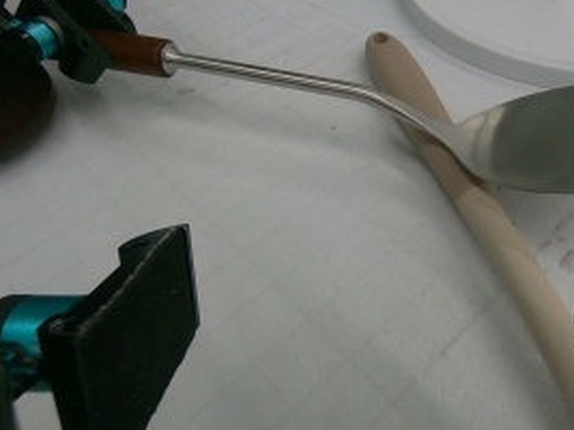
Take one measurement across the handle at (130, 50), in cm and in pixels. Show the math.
Actual span ≈ 1.6 cm
Opposite edges: (127, 72), (132, 36)
Span in the image = √((132 - 127)² + (72 - 36)²) = 36 px
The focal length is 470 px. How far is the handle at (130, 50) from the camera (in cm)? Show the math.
Depth = focal length × actual span / span in the image = 470 × 1.6 / 36 = 20.9 cm
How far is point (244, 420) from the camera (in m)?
0.14
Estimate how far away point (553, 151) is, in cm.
17.0
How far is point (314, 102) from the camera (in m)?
0.24
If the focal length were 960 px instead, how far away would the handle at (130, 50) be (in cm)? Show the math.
Depth = focal length × actual span / span in the image = 960 × 1.6 / 36 = 42.7 cm
